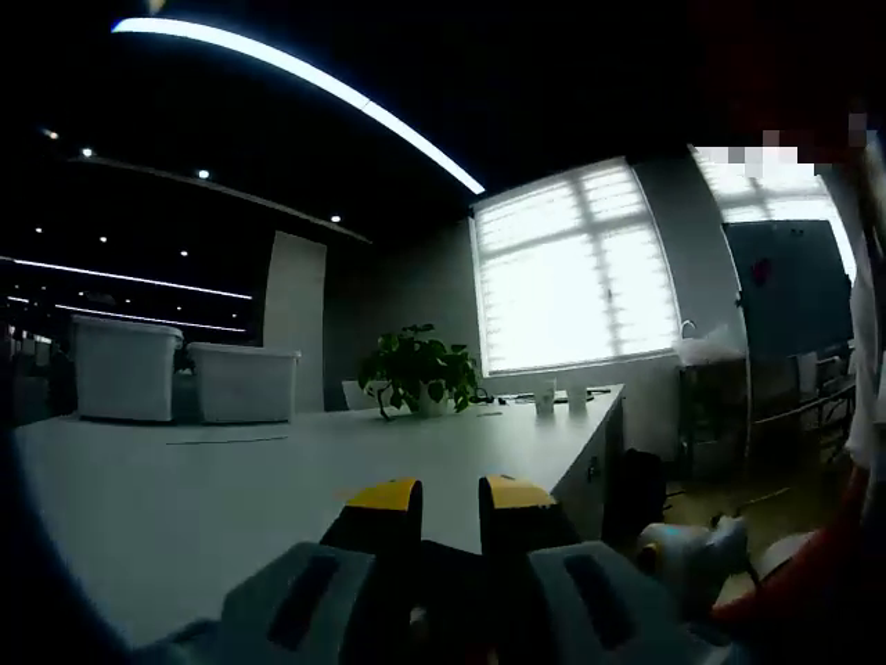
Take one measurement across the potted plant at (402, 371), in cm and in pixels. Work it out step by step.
Real size ≈ 40.1 cm
Opposite edges: (359, 376), (474, 365)
Size in pixels = √((474 − 359)² + (376 − 365)²) = 116 px
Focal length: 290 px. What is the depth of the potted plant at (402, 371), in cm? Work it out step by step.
Depth = focal length × real size ÷ size in pixels = 290 × 40.1 ÷ 116 = 100.2 cm
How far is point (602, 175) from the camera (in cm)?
214.8
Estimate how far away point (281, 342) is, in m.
2.634
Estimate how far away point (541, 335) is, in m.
2.402
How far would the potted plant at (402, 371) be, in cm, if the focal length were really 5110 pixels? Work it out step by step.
Depth = focal length × real size ÷ size in pixels = 5110 × 40.1 ÷ 116 = 1766.5 cm
